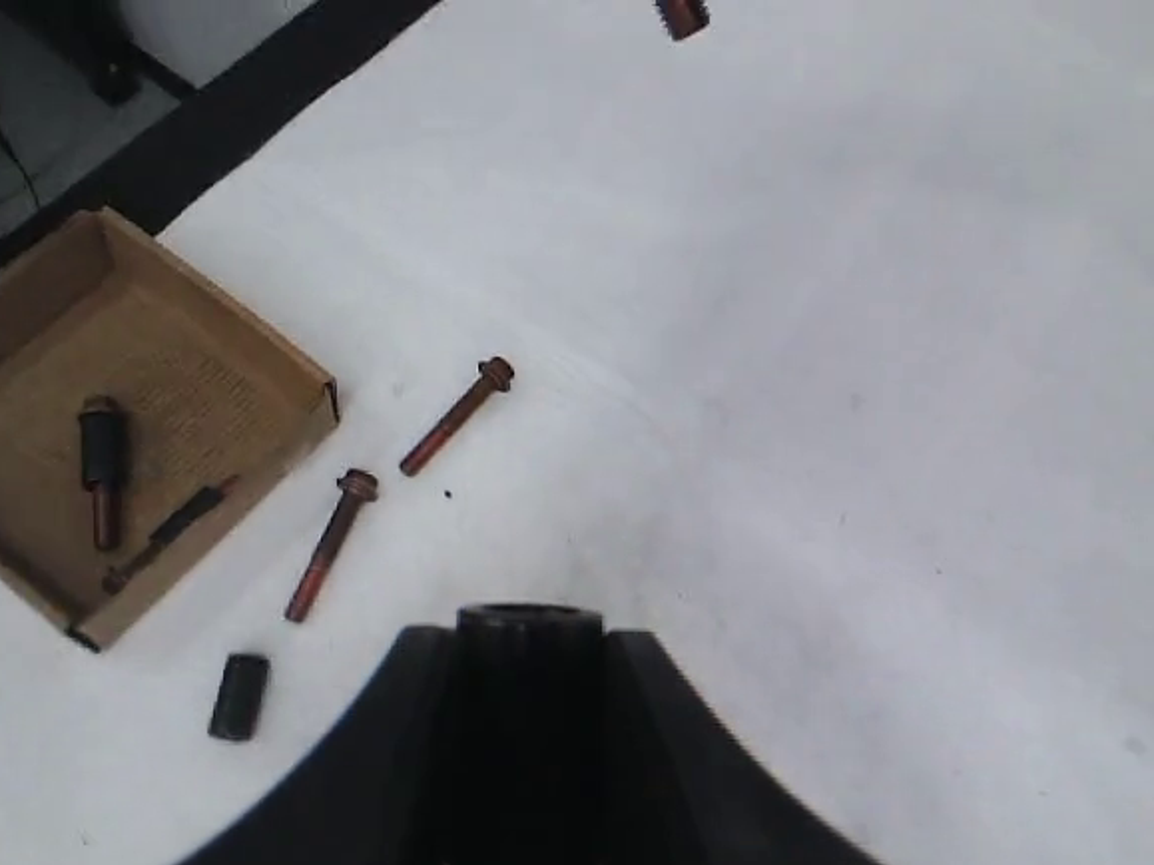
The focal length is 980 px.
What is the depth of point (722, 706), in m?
0.423
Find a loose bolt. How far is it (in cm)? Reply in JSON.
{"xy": [459, 417], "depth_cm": 46.8}
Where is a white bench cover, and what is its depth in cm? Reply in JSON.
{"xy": [836, 399], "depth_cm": 48.9}
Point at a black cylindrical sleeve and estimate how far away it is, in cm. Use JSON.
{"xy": [521, 800], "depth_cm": 10.6}
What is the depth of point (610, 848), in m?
0.106
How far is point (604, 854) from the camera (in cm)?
10.8
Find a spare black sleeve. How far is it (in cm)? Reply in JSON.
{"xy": [240, 694], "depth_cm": 40.4}
